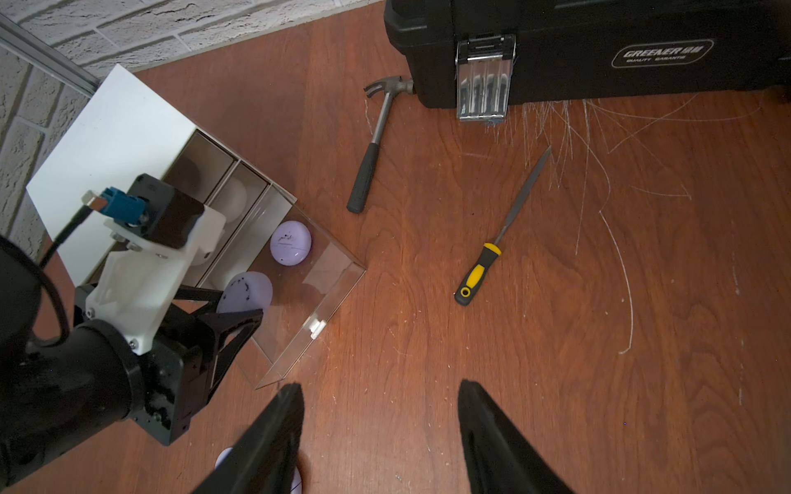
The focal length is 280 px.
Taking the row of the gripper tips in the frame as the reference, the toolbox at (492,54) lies above it.
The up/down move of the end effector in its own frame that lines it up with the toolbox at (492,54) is 0.12 m up.
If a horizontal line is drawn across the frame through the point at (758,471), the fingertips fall above it.
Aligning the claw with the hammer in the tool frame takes 0.01 m right and 0.10 m up.
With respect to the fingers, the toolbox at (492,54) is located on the right.
